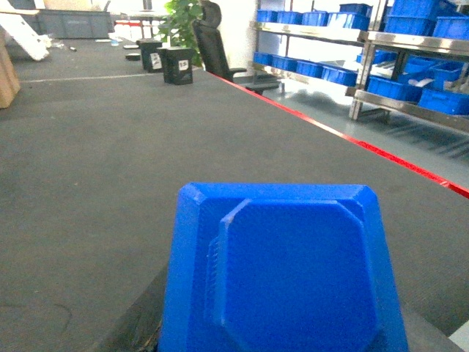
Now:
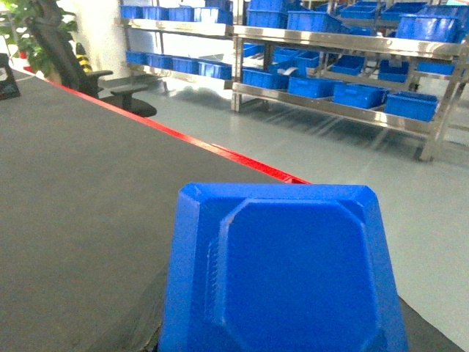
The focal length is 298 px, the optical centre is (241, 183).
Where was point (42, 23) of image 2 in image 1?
[205, 25]
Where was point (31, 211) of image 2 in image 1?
[226, 169]
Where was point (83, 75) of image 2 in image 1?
[226, 71]
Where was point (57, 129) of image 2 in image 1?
[226, 111]
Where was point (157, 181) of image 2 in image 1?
[319, 164]
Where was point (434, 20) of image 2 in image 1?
out of view
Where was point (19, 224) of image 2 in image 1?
[220, 176]
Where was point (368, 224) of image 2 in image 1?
on the gripper
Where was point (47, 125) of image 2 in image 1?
[218, 107]
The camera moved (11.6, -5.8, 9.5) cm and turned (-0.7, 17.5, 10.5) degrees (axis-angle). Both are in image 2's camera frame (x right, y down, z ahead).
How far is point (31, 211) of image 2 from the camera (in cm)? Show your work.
Match in image 1: (226, 169)
Lens distortion: small
With the camera's turn undone = (226, 169) rotated by (0.7, -17.5, -10.5) degrees = (128, 176)
Disparity in x = 128 - 31 = 97 px
Pixels from centre = 128 - 241 = -113 px
Depth = (focal length * move right - pixels from centre * move ahead) / disparity = (298 * 11.6 - (-113) * 9.5) / 97 = (3456.8 - (-1073.5)) / 97 = 4530.3 / 97 = 46.7 cm
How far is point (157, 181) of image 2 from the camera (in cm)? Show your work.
Match in image 1: (319, 164)
Lens distortion: small
With the camera's turn undone = (319, 164) rotated by (0.7, -17.5, -10.5) degrees = (222, 156)
Disparity in x = 222 - 157 = 65 px
Pixels from centre = 222 - 241 = -19 px
Depth = (focal length * move right - pixels from centre * move ahead) / disparity = (298 * 11.6 - (-19) * 9.5) / 65 = (3456.8 - (-180.5)) / 65 = 3637.3 / 65 = 56.0 cm
